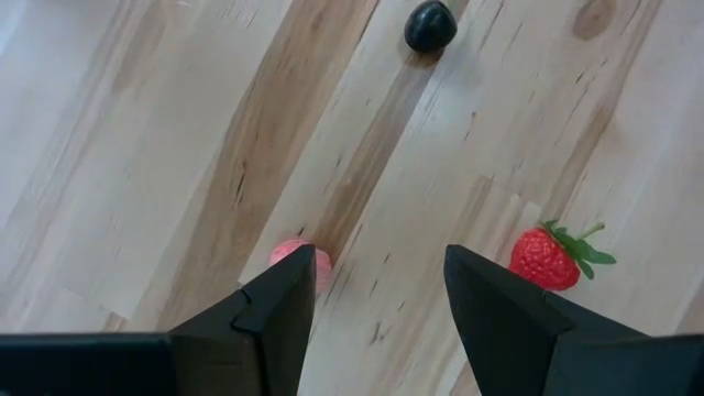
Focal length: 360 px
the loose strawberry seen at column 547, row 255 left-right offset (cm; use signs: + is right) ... 8.1
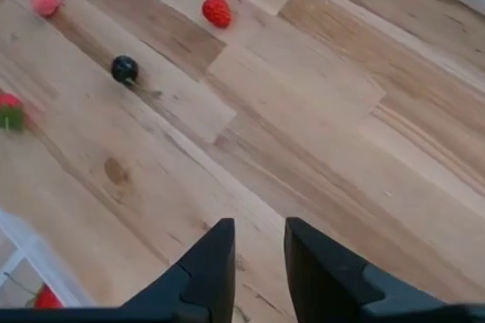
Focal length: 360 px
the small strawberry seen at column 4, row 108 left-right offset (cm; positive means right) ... -23.0
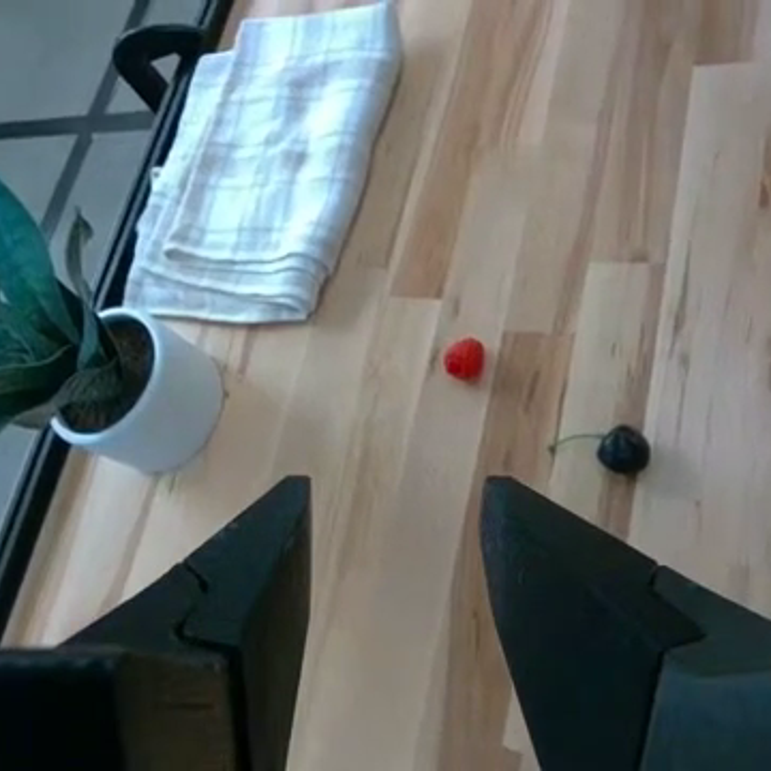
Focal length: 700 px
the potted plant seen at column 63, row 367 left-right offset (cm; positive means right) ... -17.0
